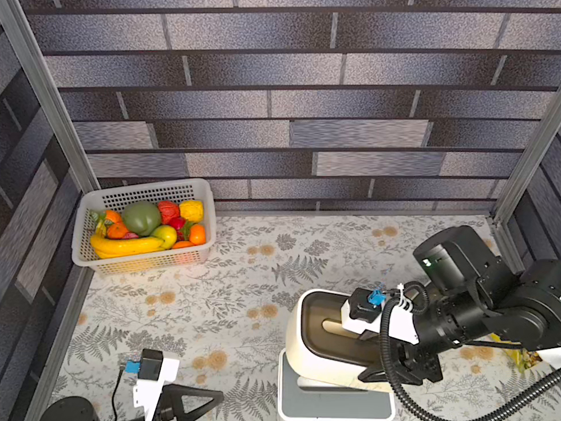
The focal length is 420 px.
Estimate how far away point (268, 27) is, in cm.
87.5
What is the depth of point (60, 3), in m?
0.830
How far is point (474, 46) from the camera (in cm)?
91.2
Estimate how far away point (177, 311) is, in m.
1.030
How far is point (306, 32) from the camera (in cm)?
88.7
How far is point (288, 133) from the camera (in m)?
1.077
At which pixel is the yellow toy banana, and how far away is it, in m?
(102, 247), 1.056 m
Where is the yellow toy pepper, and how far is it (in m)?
(192, 210), 1.168 m
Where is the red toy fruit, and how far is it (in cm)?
(169, 210), 114.5 cm
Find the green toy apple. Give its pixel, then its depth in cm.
(168, 233), 107.3 cm
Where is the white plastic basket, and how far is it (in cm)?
(141, 226), 109.1 cm
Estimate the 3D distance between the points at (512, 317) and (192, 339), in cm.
74.0
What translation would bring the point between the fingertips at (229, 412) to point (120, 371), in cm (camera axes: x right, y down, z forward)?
-13.0, -7.2, -5.3
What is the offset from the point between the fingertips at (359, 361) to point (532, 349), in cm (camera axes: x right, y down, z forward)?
14.2, -5.6, -16.6
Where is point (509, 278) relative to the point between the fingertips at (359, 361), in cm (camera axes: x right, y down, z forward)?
14.1, -12.5, -12.7
